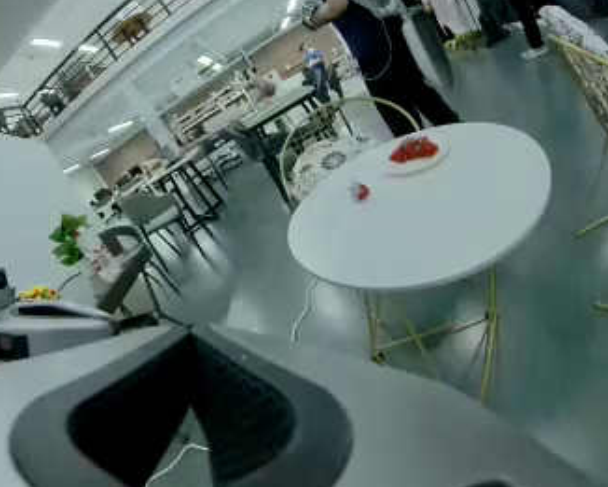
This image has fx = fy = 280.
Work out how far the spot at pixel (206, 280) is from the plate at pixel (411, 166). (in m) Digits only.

1.85

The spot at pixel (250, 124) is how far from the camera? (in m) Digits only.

2.28

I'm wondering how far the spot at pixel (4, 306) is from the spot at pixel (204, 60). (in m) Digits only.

5.28

